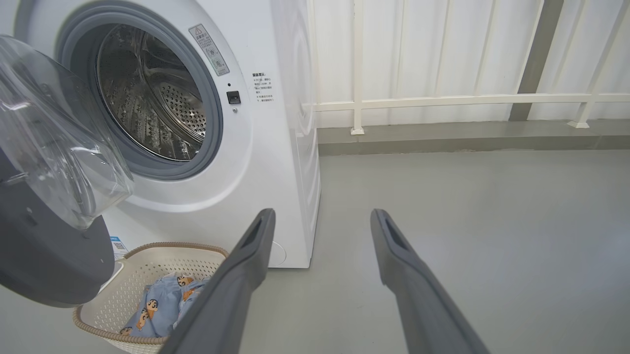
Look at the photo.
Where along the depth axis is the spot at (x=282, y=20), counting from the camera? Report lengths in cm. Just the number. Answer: 38.0
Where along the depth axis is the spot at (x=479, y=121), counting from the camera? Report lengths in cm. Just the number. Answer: 120.8
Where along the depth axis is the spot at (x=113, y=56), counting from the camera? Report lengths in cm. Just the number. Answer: 52.3
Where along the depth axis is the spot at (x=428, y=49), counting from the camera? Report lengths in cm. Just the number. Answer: 102.4
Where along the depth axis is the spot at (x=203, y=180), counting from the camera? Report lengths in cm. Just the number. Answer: 51.8
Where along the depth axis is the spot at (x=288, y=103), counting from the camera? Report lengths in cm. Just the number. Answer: 42.2
